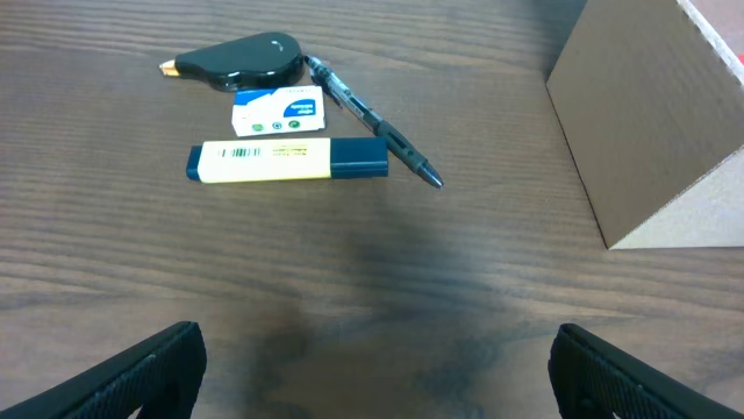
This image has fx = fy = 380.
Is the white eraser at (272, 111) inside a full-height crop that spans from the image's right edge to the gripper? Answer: no
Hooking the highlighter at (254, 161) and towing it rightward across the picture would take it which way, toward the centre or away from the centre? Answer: toward the centre
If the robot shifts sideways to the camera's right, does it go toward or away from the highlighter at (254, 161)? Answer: away from
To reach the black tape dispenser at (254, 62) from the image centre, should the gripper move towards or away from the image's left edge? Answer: towards
